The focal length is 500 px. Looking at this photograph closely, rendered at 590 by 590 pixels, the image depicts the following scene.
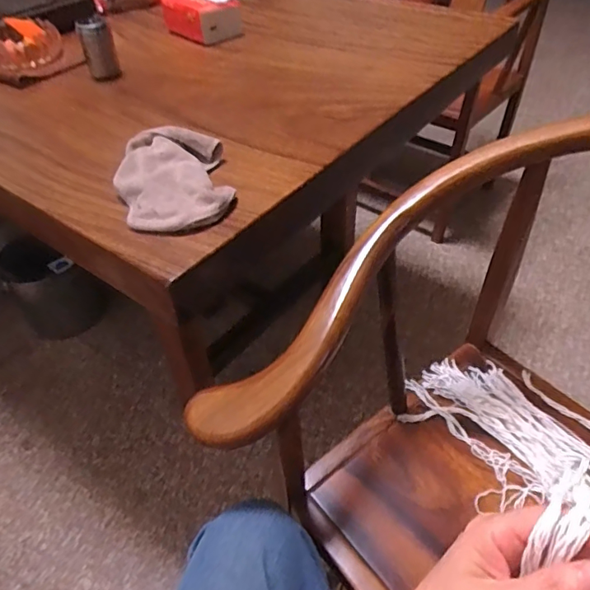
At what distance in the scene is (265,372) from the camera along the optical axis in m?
0.499

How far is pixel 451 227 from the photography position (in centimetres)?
176.4

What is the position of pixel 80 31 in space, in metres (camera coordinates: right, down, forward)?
(-0.333, -0.409, 0.774)

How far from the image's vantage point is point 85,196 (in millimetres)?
578

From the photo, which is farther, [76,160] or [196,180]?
[76,160]

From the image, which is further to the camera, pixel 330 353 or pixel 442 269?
pixel 442 269

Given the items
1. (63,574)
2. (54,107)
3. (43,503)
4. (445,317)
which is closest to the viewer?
(54,107)

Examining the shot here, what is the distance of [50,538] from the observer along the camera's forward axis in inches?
44.52

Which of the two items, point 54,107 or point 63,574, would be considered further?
point 63,574

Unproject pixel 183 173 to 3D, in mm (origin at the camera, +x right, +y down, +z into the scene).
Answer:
(-126, -137, 561)

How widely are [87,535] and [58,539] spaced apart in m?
0.072

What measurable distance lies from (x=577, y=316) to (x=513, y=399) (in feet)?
2.979

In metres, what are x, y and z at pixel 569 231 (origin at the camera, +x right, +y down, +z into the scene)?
(0.975, -0.224, 1.768)

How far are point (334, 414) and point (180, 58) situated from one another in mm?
896

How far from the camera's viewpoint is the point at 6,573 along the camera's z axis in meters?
1.085

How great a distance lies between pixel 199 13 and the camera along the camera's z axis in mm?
901

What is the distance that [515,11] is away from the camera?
4.325 feet

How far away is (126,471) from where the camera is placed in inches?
48.25

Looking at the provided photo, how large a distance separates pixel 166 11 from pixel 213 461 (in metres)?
0.974

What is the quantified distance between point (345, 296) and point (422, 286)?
1.148m

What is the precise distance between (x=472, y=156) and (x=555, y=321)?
1.077m

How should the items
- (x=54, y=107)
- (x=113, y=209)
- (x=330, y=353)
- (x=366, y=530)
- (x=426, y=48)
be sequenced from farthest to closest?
(x=426, y=48)
(x=54, y=107)
(x=366, y=530)
(x=113, y=209)
(x=330, y=353)

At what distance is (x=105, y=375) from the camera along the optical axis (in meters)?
1.490
